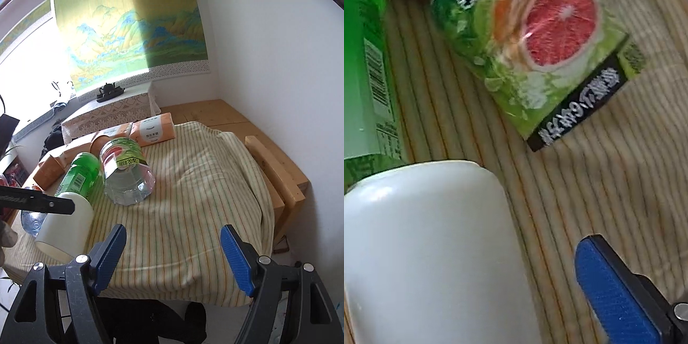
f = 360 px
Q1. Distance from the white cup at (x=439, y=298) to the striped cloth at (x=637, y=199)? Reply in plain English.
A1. Estimated: 0.171 m.

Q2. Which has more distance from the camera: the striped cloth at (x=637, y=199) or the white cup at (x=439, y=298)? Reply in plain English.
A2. That would be the striped cloth.

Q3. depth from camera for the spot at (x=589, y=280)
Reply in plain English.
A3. The depth is 0.113 m.

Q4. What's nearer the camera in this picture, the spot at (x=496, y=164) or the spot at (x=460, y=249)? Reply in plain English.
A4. The spot at (x=460, y=249) is the nearer one.

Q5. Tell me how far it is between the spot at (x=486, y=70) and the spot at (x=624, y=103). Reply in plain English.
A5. It's about 0.125 m.

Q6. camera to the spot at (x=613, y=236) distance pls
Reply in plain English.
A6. 0.225 m or so.

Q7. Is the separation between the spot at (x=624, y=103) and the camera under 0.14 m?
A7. no

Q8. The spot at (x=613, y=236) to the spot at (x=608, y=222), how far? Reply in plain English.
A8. Looks like 0.010 m.

